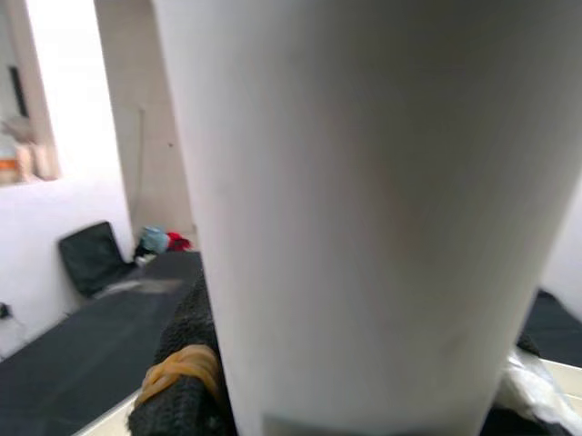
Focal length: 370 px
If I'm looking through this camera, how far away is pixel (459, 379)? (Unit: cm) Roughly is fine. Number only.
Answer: 6
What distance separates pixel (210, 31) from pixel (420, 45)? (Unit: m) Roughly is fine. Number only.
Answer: 0.03
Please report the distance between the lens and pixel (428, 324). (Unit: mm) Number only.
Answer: 56
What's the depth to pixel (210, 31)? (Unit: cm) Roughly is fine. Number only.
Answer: 5
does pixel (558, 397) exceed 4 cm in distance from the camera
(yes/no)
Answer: Yes.
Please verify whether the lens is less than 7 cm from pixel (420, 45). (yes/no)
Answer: Yes.
